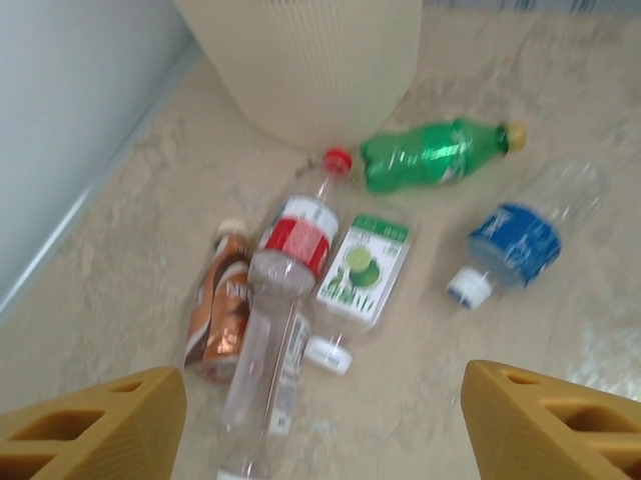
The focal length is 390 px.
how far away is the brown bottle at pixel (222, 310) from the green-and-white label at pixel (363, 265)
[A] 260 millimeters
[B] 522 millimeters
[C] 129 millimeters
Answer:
[C]
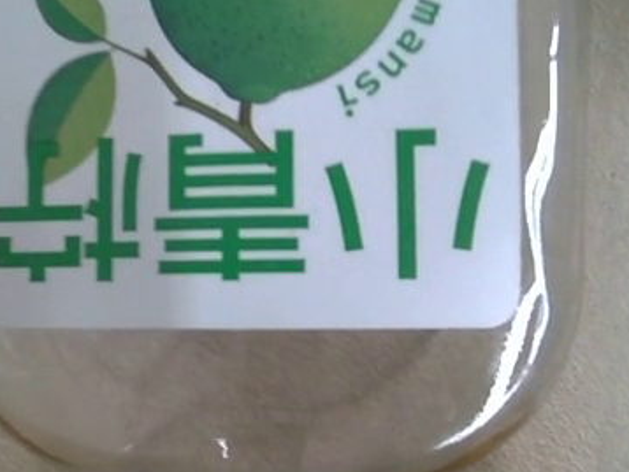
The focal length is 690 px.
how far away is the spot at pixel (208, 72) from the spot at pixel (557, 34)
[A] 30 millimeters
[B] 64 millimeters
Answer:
[B]
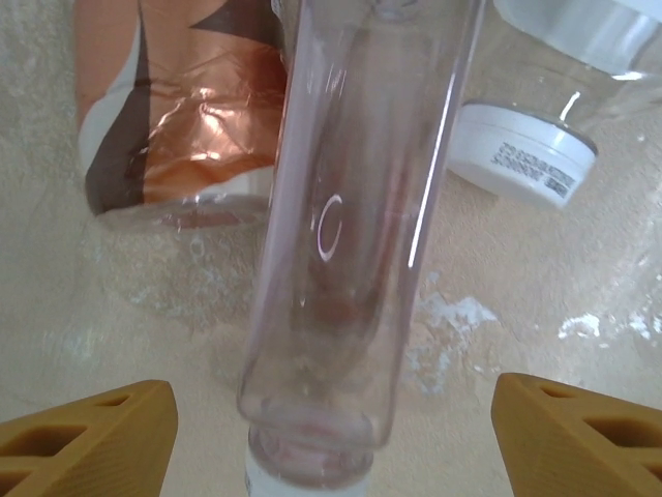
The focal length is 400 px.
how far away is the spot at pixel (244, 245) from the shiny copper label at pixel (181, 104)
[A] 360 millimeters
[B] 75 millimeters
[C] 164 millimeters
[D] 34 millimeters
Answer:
[B]
